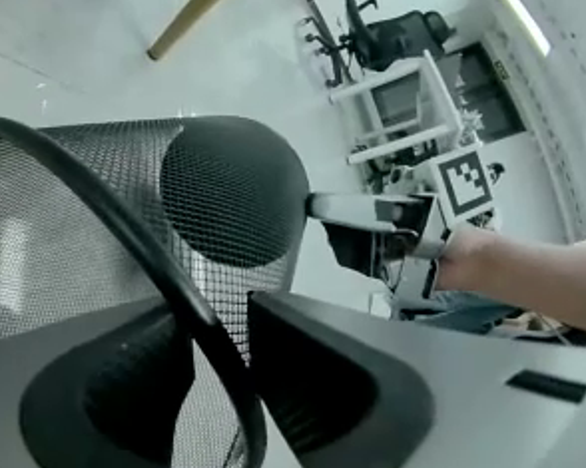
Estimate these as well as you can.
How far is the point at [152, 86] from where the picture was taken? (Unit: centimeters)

38.0 cm.

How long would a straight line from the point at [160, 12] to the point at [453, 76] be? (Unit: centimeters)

228.8 cm.

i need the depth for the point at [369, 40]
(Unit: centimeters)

186.5 cm.

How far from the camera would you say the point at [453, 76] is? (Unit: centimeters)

200.4 cm.

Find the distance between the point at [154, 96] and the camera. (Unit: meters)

0.384 m.

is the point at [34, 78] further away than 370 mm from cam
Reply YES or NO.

NO.

